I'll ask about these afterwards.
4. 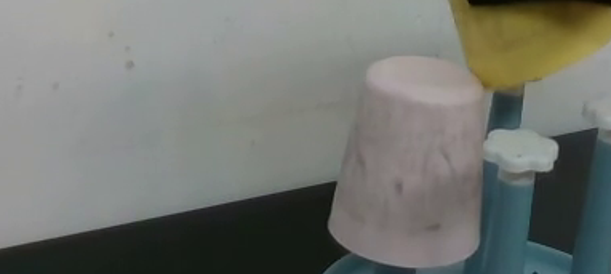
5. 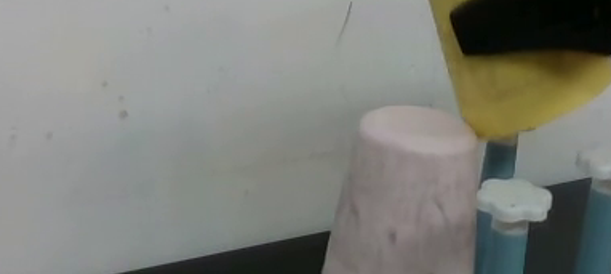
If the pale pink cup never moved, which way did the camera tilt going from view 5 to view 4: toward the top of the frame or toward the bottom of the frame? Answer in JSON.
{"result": "toward the bottom of the frame"}
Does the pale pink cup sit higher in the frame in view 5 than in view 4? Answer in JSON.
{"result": "no"}
